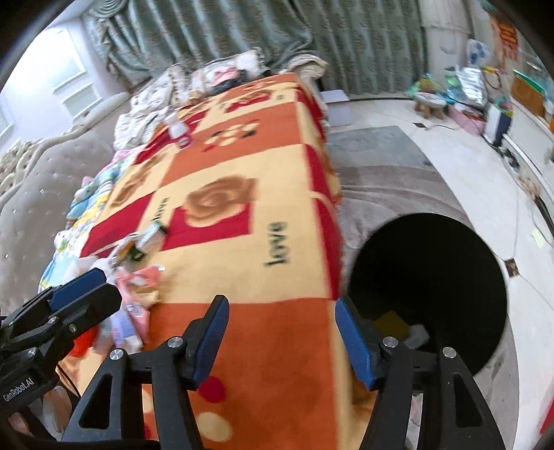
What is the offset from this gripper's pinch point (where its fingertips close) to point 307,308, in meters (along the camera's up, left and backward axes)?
(-0.019, -0.024, -0.057)

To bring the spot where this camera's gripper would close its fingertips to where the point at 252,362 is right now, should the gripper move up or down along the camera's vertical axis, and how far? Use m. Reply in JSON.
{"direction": "down", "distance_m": 0.068}

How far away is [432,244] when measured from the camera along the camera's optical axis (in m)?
0.233

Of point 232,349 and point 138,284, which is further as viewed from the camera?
point 138,284

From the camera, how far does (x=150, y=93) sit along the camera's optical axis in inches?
52.73

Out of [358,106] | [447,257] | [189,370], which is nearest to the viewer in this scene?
[189,370]

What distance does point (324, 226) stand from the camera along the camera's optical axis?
9.30 inches

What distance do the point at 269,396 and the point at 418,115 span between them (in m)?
1.868

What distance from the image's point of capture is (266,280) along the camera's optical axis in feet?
0.698

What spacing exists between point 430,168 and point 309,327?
112.0 centimetres

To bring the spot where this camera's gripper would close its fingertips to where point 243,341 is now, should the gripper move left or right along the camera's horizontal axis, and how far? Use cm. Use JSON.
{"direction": "left", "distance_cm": 3.4}

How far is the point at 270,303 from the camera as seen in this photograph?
7.79 inches

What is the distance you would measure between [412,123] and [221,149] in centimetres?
144.4

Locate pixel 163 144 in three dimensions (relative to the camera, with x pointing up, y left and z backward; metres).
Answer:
(0.350, 0.398, -0.598)

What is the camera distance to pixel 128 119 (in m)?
1.288

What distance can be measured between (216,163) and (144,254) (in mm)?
217

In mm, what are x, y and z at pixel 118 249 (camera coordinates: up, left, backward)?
(-4, 243, -258)

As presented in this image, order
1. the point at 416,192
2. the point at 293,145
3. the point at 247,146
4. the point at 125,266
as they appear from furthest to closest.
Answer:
the point at 416,192 → the point at 247,146 → the point at 293,145 → the point at 125,266

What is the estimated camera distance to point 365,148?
1.046 meters

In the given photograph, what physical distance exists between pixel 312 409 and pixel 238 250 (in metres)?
0.184

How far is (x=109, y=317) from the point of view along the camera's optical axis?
0.204 m

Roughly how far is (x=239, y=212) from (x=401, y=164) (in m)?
1.000

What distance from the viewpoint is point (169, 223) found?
12.62 inches

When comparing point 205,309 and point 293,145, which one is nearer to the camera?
point 205,309

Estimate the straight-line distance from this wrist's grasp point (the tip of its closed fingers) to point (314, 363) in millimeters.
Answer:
73

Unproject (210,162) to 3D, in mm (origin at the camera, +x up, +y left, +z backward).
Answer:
(168, 138, -391)

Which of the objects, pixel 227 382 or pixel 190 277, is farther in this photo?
pixel 190 277
